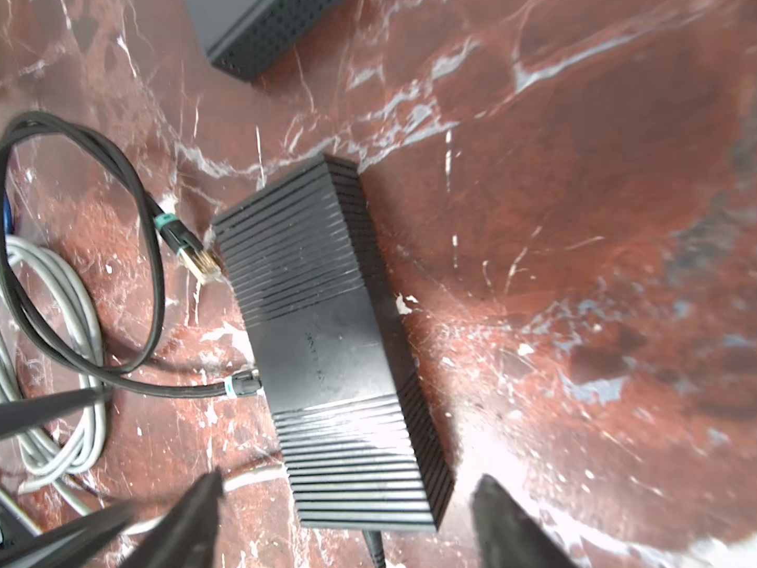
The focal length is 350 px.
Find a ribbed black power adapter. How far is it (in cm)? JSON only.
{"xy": [370, 476], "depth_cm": 14.2}
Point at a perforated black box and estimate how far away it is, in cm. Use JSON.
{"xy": [251, 12], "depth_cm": 14.5}
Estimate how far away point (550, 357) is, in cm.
13.0
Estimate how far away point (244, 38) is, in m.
0.153
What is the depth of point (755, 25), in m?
0.097
